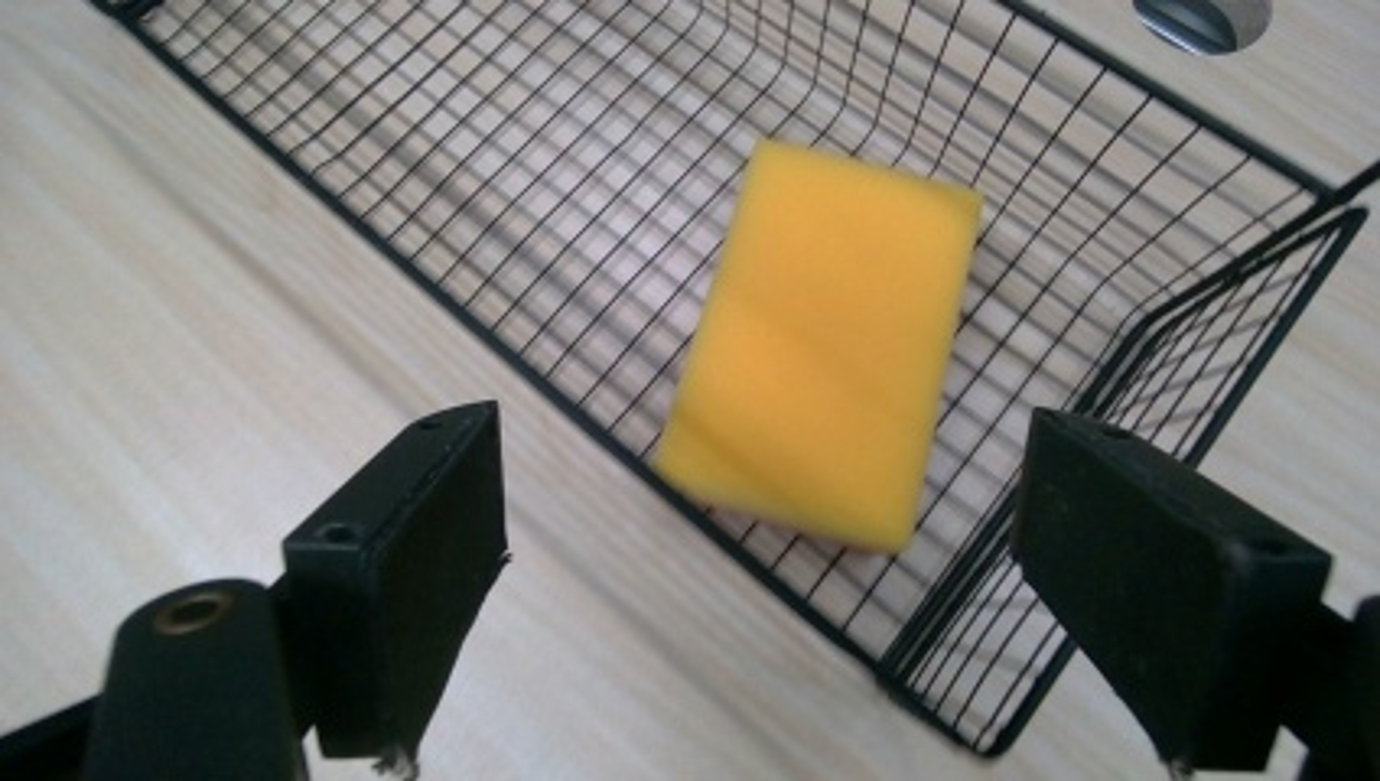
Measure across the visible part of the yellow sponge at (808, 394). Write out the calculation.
Physical size ≈ 10.0 cm
Opposite edges: (775, 521), (871, 162)
Size in the image = √((871 - 775)² + (521 - 162)²) = 372 px
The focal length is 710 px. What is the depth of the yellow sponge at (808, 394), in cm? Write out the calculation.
Distance = focal length · physical size / size in the image = 710 · 10.0 / 372 = 19.1 cm
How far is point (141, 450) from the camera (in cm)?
22.9
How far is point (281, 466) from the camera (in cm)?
22.5
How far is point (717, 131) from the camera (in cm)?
24.9
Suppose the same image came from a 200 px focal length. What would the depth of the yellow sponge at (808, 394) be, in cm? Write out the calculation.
Distance = focal length · physical size / size in the image = 200 · 10.0 / 372 = 5.4 cm
